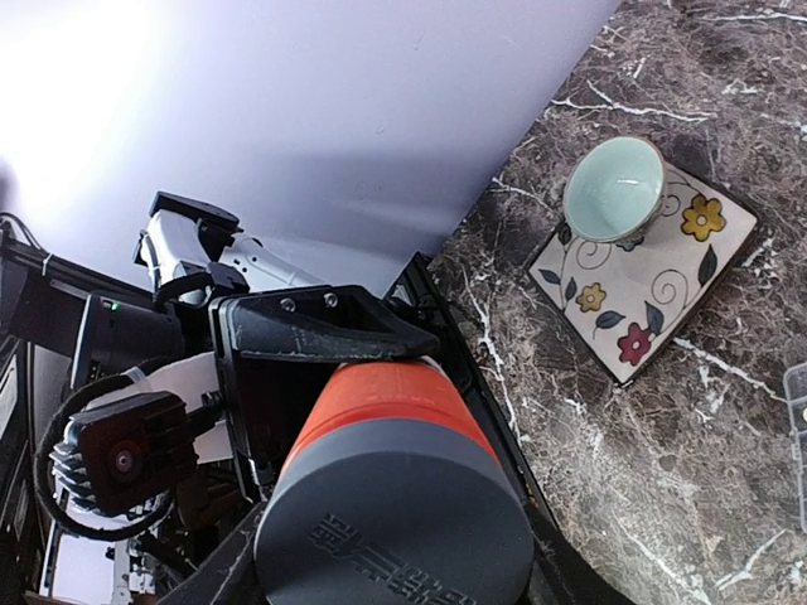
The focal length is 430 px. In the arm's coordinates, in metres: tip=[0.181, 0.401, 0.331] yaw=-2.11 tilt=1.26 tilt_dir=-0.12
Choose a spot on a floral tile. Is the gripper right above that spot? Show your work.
Floral tile: at (650, 259)
Where the gripper would land: (715, 505)
Gap right in the image ≈ 0.013 m, ignoring height (the point only appears left of the landing spot because of the viewpoint)
Gap up in the image ≈ 0.242 m
Image right, in the arm's axes = (cos(yaw), sin(yaw)) = (cos(-2.11), sin(-2.11)) = (-0.513, -0.858)
Image up, in the arm's axes = (-sin(yaw), cos(yaw)) = (0.858, -0.513)
Move = gap right × image right + gap up × image up = 0.013 × (-0.513, -0.858) + 0.242 × (0.858, -0.513) = (0.201, -0.135) m
New position = tip + move = (0.181, 0.401) + (0.201, -0.135) = (0.382, 0.266) m
Distance to move = √(0.201² + (-0.135)²) = 0.242 m
Lined up (within 0.02 m)? 0.242 ≥ 0.02, so no
